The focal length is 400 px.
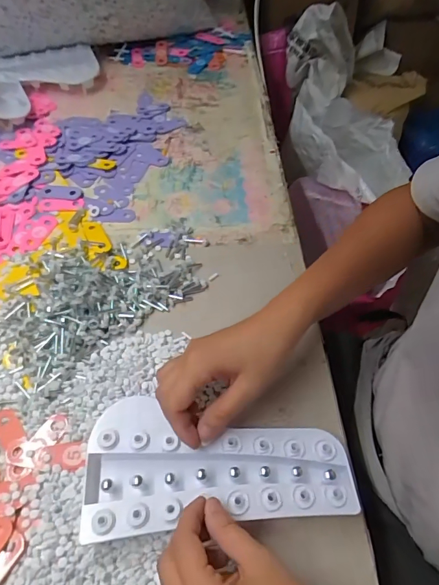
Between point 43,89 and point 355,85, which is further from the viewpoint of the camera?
point 355,85

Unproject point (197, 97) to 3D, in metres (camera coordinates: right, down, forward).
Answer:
(-0.039, -0.354, 0.721)

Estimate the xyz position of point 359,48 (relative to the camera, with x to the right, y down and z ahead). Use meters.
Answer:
(0.450, -0.787, 1.285)

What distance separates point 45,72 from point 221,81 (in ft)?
1.034

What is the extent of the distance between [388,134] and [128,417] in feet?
2.797

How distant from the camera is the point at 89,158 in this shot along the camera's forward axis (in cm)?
60.2

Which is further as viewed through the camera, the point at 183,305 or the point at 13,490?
the point at 183,305

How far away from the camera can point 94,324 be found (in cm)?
43.2

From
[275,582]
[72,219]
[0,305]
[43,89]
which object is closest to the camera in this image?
[275,582]

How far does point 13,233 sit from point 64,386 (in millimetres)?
235

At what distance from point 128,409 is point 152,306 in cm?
12.9

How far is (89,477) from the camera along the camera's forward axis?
13.50 inches

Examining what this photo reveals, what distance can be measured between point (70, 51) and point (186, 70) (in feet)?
0.714

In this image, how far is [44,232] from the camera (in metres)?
0.522

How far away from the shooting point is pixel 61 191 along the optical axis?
0.564m

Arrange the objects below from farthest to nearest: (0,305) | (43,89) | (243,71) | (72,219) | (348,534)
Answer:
(243,71)
(43,89)
(72,219)
(0,305)
(348,534)

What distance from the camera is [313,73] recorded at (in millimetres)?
1062

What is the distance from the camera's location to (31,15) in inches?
25.31

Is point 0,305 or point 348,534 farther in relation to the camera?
point 0,305

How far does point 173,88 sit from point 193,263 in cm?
42.1

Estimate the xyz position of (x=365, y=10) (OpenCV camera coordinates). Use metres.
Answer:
(0.428, -0.826, 1.167)

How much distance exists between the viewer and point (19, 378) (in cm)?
41.6

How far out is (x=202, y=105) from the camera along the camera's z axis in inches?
27.96
